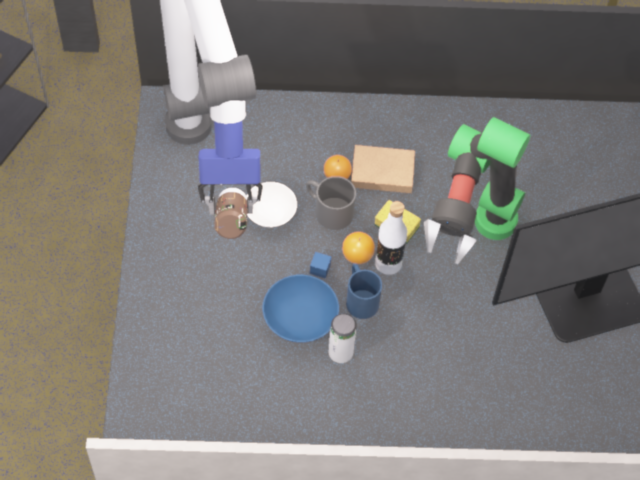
Q1. Compared to pixel 218,164, how much farther from the lens is the bowl at 273,205? In m, please. Roughly is fine. Reply in plain English.
A1. It's 0.5 metres deeper.

Q2. i need the depth for pixel 384,206
In m, please. Roughly is fine. Reply in plain English.
A2. The camera is 3.0 metres from pixel 384,206.

Q3. The mug at 363,293 is how far from the camera? In m, please. Roughly is fine. Reply in plain English.
A3. I'd estimate 2.9 metres.

Q4. I'd like to know which is nearer the camera: pixel 386,135 or pixel 428,233. Reply in plain English.
A4. Pixel 428,233, I think.

Q5. What's the distance from my viewpoint to the can at 342,338? In m, please. Roughly is fine. Reply in plain English.
A5. Its depth is about 2.7 metres.

Q6. Please report the distance between the lens and pixel 349,330. In m, please. Roughly is fine. Reply in plain English.
A6. The camera is 2.7 metres from pixel 349,330.

